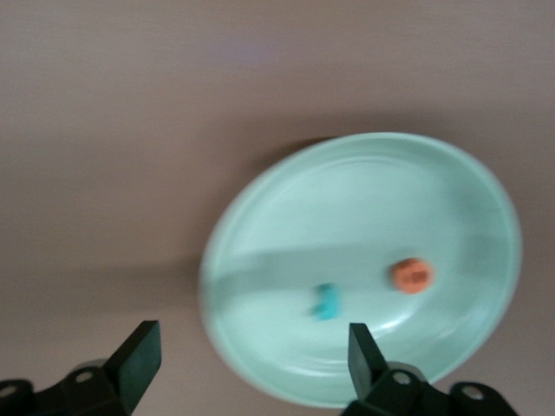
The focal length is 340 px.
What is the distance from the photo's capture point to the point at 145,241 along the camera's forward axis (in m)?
0.22

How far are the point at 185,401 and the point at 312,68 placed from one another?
26.3cm

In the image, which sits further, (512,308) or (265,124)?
(512,308)

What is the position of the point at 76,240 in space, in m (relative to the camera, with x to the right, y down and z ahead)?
(-0.130, 0.020, 0.213)

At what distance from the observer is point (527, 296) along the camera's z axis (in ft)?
0.83

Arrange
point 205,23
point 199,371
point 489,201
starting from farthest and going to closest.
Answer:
1. point 199,371
2. point 489,201
3. point 205,23

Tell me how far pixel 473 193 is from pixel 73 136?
9.45 inches

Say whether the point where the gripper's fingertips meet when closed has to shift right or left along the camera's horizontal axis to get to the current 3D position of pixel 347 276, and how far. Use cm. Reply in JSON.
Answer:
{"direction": "right", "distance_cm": 5.7}

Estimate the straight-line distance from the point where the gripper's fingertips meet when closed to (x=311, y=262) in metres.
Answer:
0.07

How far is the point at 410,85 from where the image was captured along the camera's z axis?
0.20 meters

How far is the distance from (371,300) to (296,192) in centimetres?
10.0

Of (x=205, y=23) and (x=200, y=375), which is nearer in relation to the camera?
(x=205, y=23)

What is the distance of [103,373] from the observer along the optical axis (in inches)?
4.31

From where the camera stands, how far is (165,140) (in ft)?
0.65

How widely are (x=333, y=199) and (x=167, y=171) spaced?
0.338 feet

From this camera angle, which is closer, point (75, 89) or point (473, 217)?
point (75, 89)

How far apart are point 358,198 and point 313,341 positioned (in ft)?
0.37

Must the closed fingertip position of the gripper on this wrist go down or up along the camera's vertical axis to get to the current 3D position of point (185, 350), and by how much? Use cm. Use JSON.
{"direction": "down", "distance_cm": 4.6}

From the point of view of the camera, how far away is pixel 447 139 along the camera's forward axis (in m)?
0.21

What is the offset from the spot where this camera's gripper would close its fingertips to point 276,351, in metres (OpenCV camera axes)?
(0.008, 0.043, 0.078)

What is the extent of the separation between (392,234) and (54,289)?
0.23 m

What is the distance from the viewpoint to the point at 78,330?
236mm

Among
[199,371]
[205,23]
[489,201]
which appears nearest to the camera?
[205,23]

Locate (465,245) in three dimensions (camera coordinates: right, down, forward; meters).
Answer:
(0.125, 0.024, 0.224)

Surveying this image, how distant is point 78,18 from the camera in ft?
0.57

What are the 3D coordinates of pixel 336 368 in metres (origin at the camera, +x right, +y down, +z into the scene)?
(0.043, 0.121, 0.253)

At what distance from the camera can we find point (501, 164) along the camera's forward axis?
217mm
